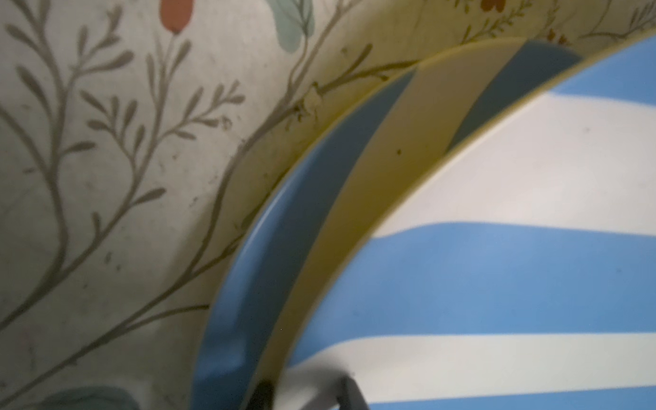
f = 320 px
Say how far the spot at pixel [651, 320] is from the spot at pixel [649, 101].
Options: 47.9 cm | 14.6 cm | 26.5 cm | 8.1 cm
8.1 cm

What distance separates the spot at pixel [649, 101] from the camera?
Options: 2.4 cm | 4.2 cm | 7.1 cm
7.1 cm

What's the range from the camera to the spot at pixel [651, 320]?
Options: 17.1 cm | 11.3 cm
11.3 cm

